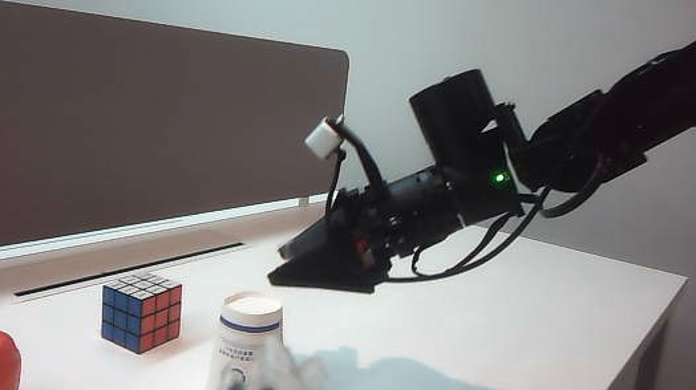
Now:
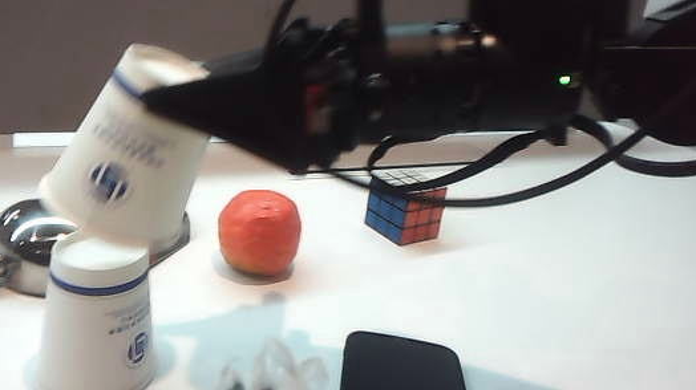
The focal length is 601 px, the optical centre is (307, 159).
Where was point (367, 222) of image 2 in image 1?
[104, 335]
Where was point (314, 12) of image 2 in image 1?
[30, 121]
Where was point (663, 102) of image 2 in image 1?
moved
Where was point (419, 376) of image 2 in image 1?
out of view
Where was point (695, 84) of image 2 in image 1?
moved
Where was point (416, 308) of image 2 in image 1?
out of view
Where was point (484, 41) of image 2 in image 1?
moved
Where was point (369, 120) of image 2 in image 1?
moved
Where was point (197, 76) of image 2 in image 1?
moved
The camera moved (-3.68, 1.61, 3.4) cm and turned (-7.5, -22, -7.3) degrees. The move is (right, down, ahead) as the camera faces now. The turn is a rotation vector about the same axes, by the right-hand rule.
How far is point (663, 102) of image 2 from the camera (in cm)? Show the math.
Match in image 1: it moved, so can't triangulate
Depth ≈ 25.7 cm
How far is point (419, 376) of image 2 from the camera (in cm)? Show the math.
Match in image 1: out of view, so can't triangulate
Depth ≈ 39.9 cm
